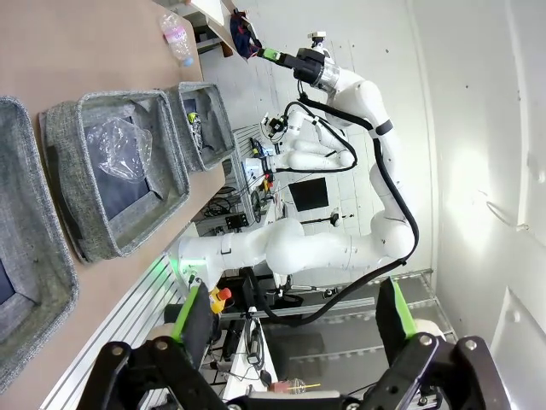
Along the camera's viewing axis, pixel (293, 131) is 6.1 ft out.
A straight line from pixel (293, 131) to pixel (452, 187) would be 6.7 ft long.
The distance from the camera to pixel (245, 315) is 4.0 ft.
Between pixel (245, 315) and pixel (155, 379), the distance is 4.0 ft.
